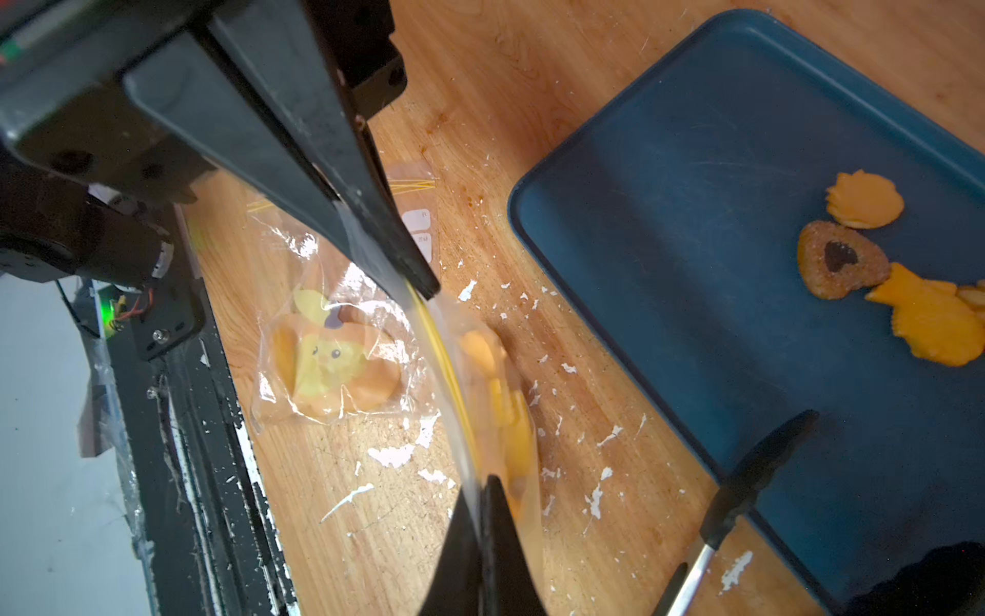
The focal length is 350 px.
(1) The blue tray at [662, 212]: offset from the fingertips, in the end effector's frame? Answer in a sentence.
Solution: You'd move 0.142 meters to the right, 0.023 meters up and 0.214 meters forward.
